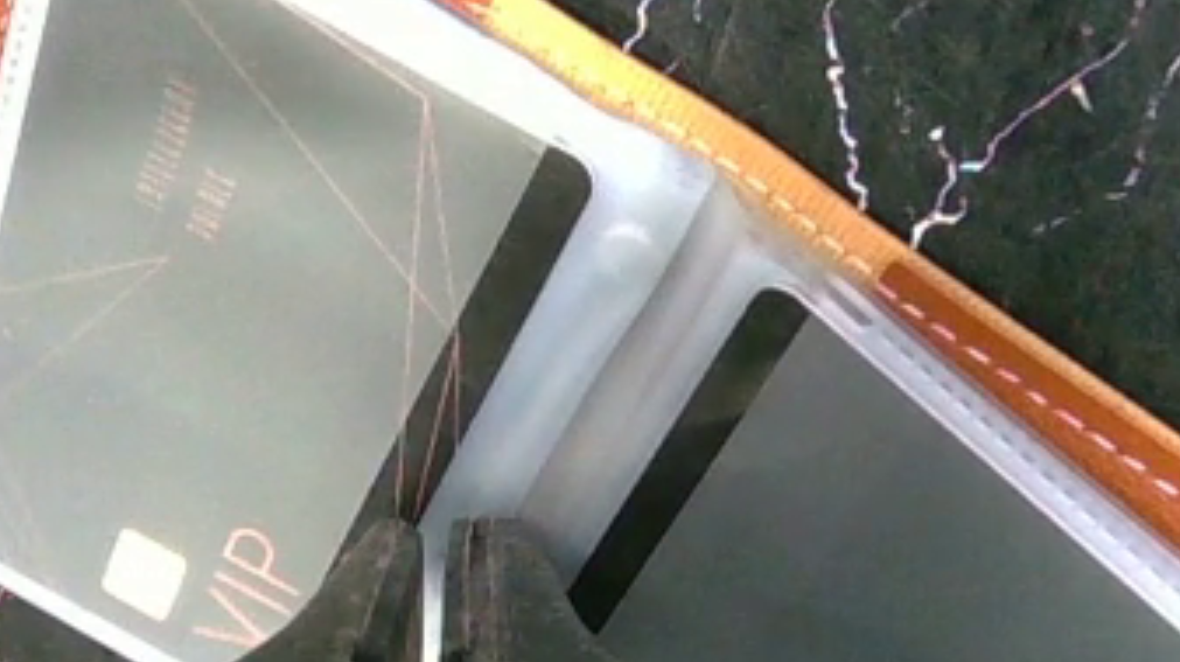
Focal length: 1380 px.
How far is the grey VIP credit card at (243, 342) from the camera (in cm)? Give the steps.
Physical span ≈ 5.3 cm
Opposite edges: (2, 211), (451, 456)
Apparent span = √((451 - 2)² + (456 - 211)²) = 511 px
Distance from the camera = focal length · physical span / apparent span = 1380 · 5.3 / 511 = 14.3 cm
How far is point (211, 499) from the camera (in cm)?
15.4
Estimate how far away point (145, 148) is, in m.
0.135
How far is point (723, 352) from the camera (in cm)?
12.2
